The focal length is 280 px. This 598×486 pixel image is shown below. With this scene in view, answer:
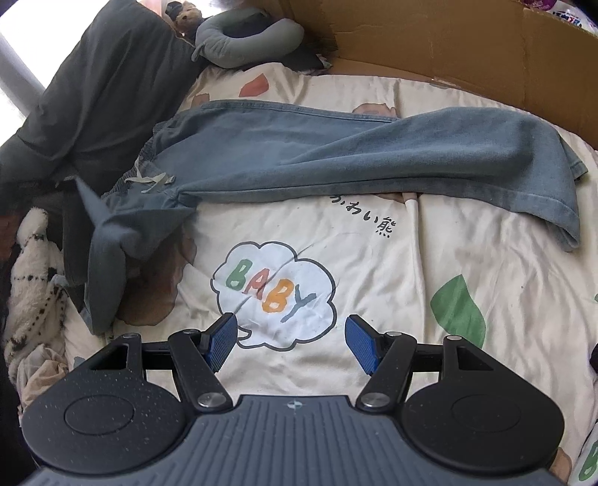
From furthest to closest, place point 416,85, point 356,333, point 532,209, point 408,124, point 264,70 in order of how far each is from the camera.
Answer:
point 264,70, point 416,85, point 408,124, point 532,209, point 356,333

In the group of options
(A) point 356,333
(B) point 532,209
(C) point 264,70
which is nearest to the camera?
(A) point 356,333

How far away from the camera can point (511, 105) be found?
35.0 centimetres

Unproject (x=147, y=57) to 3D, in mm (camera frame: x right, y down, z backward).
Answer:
(-411, -538, -534)

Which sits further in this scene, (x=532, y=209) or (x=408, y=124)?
(x=408, y=124)

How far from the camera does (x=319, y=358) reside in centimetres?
27.2

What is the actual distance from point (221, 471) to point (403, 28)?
67.8 cm

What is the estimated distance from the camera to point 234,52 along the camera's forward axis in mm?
551

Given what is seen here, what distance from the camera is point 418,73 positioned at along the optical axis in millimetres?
486

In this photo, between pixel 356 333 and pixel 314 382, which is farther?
pixel 314 382

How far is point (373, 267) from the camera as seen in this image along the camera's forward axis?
30.4cm

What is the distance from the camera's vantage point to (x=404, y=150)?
1.042 feet

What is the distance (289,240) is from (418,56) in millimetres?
497

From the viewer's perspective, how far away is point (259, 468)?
1.49 inches

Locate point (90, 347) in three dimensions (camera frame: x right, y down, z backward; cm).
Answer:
(-40.8, 18.2, -41.6)

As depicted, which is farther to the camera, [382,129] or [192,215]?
[192,215]

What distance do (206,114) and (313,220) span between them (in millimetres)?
423

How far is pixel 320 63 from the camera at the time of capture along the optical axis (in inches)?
23.76

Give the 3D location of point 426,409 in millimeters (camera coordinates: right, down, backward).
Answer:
(29, 35, -51)

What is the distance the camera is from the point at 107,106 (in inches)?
21.34

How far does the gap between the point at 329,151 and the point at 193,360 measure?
377mm

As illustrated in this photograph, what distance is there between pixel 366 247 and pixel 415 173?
114 millimetres

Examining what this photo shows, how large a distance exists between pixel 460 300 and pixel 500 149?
0.188 m
